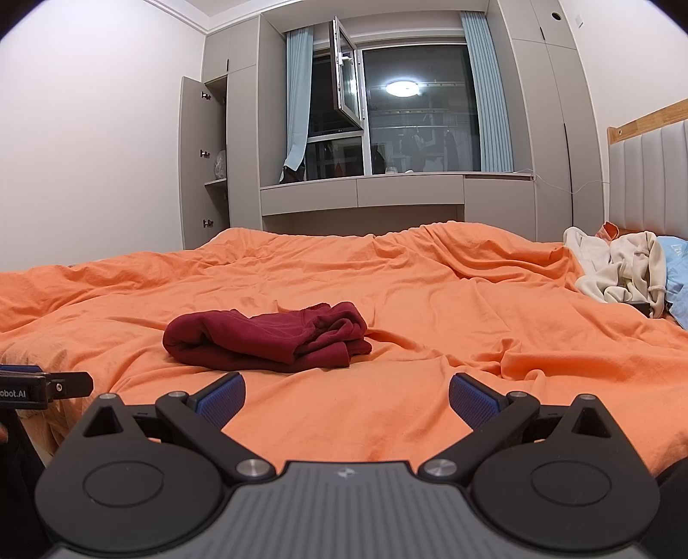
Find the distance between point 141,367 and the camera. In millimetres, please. 287 millimetres, roughly.
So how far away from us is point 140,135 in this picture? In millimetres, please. I'd say 1558 millimetres.
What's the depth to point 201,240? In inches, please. It's about 88.6 inches away.
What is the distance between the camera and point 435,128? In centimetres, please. Its depth is about 250.3 centimetres.
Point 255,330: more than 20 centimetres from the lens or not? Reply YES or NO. YES
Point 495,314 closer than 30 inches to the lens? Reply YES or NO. YES
